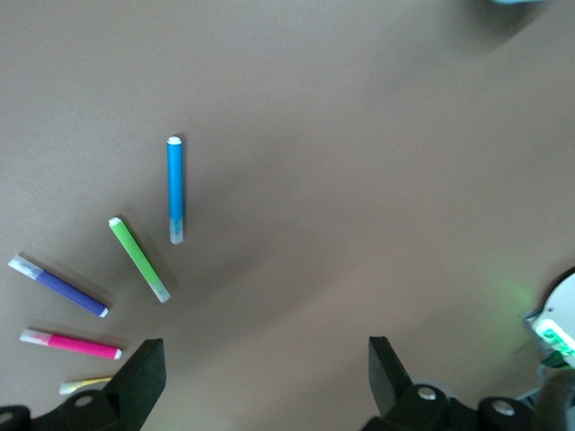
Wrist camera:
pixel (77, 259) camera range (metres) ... 0.44
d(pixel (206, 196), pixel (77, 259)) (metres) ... 0.19
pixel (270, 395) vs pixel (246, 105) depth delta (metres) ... 0.21
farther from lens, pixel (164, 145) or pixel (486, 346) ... pixel (486, 346)
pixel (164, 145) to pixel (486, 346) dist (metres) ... 0.59
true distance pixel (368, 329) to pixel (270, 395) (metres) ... 0.21
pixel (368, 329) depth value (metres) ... 0.54
